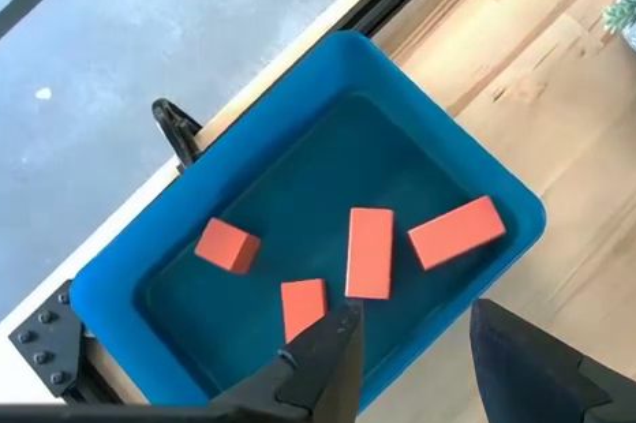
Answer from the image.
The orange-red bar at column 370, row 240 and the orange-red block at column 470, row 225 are 7 cm apart.
